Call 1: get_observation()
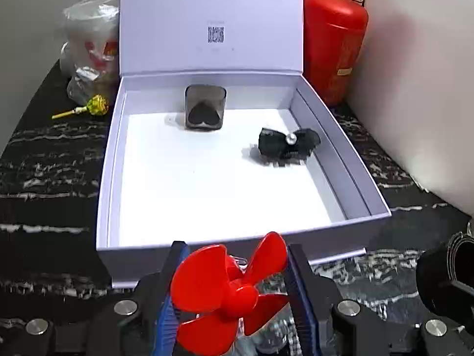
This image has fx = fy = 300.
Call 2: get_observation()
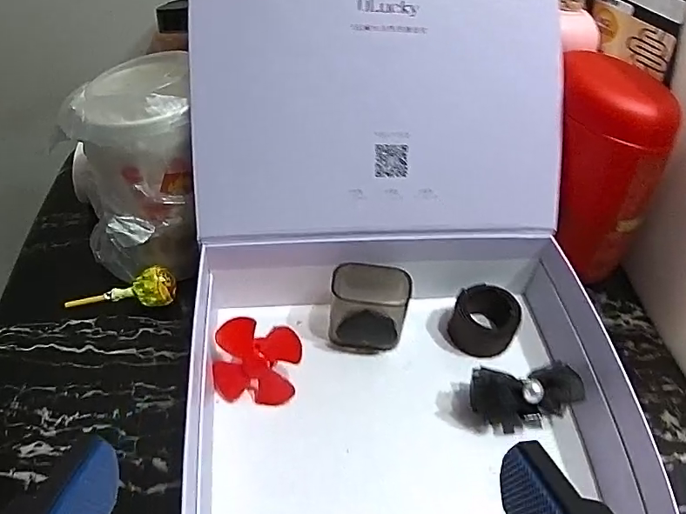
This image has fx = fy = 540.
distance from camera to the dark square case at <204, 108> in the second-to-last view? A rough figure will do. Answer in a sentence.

The image puts the dark square case at <204, 108> in the second-to-last view at a depth of 0.33 m.

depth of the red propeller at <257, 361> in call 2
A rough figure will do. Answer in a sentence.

The range from the camera to the red propeller at <257, 361> in call 2 is 0.29 m.

